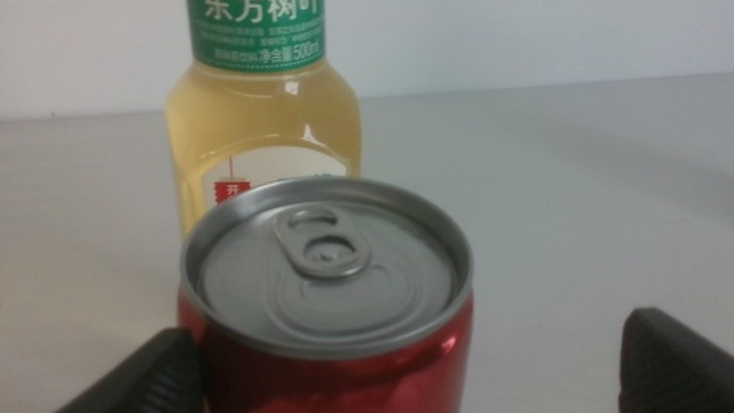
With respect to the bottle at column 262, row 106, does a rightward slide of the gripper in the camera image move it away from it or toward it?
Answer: away from it
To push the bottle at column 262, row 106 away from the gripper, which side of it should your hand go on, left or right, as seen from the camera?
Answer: right
